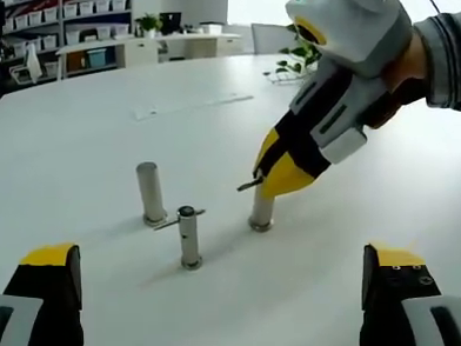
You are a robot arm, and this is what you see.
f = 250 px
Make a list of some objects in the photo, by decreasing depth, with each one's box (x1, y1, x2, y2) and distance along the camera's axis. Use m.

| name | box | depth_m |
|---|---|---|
| white storage bin | [96, 26, 111, 40] | 4.473 |
| white storage bin | [66, 31, 80, 46] | 4.192 |
| white storage bin | [79, 1, 94, 15] | 4.047 |
| white storage bin | [44, 7, 58, 22] | 3.772 |
| green potted plant | [135, 13, 162, 38] | 3.053 |
| white desk | [56, 33, 243, 80] | 2.659 |
| silver metal cylinder | [136, 162, 167, 227] | 0.230 |
| silver metal cylinder | [248, 184, 274, 233] | 0.226 |
| silver metal cylinder | [178, 206, 202, 271] | 0.186 |

